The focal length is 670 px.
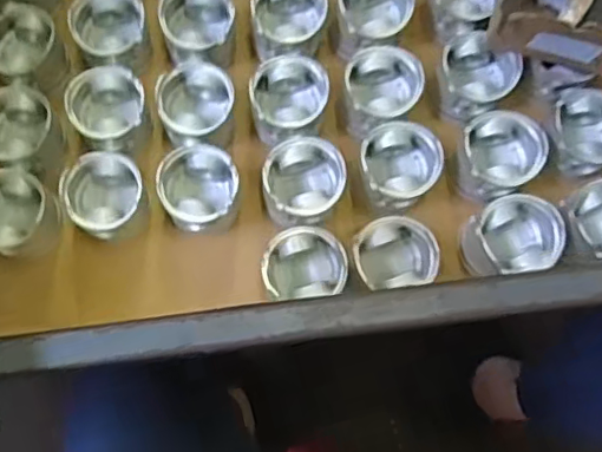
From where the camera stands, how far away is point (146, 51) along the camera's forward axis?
85.4 centimetres

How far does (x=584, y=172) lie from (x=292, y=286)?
370mm

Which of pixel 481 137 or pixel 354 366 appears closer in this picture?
pixel 481 137

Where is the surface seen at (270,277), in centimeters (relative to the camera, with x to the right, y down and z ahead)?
(-3.6, 5.9, 78.8)

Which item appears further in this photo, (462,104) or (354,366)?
(354,366)

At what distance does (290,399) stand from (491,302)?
1.977 feet

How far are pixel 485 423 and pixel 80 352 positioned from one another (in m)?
0.686

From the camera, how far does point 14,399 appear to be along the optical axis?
0.922 metres

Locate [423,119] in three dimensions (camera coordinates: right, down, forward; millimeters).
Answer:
(157, -139, 876)

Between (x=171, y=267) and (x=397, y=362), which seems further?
(x=397, y=362)

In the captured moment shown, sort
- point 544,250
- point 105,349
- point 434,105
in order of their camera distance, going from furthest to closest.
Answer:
point 434,105 > point 544,250 > point 105,349

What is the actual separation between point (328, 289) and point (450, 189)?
0.743ft

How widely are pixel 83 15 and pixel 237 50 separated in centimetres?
20.6

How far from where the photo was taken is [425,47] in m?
0.914

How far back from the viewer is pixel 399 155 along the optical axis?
0.829 meters

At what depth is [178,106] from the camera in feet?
2.705

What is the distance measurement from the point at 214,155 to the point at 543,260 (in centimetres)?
38.8

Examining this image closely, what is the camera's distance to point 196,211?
0.750 metres

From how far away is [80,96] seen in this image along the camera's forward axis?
2.577ft

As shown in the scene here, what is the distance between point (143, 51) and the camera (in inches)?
32.90

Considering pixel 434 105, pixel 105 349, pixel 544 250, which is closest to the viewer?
pixel 105 349

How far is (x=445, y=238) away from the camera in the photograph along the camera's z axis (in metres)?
0.857

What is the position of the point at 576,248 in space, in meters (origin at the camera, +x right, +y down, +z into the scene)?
(0.301, 0.022, 0.775)
